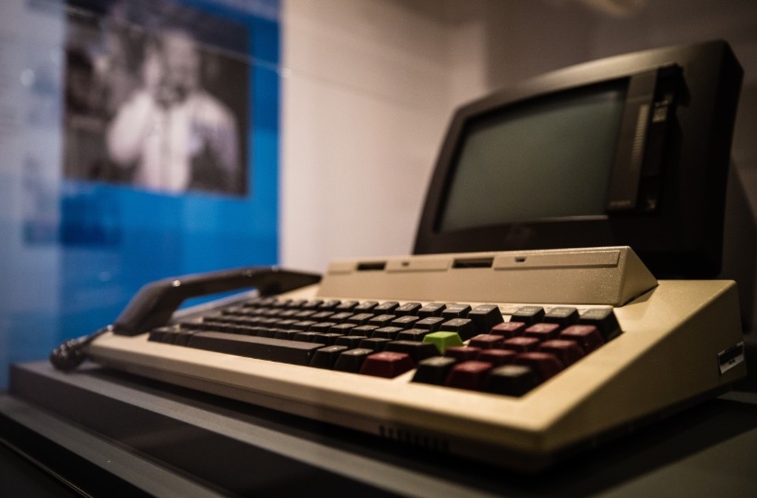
**Question:** Depth reading at the black handset @ (x=172, y=297)? Answer in a sentence.
**Answer:** I'd say 30.6 inches.

**Question:** Which measures more along its longest side: the black handset @ (x=172, y=297) or the dark red key @ (x=387, y=365)? Answer in a sentence.
**Answer:** The black handset is physically larger.

